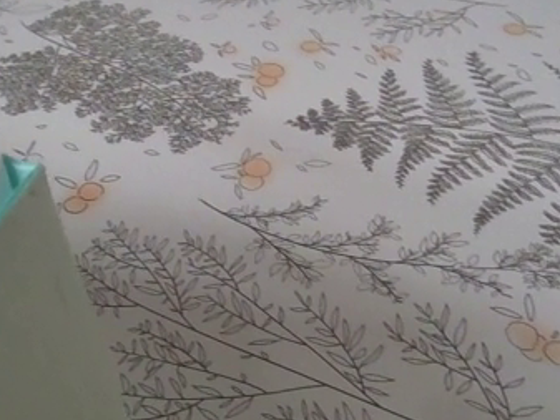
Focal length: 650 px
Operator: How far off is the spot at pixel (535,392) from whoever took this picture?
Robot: around 18.2 cm
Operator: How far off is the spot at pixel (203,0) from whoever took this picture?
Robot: around 32.2 cm
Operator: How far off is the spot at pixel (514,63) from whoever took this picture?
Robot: around 28.4 cm
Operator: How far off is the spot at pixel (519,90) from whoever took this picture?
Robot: around 27.2 cm
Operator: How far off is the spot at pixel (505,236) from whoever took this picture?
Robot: around 22.0 cm
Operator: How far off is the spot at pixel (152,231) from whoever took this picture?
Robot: around 22.0 cm
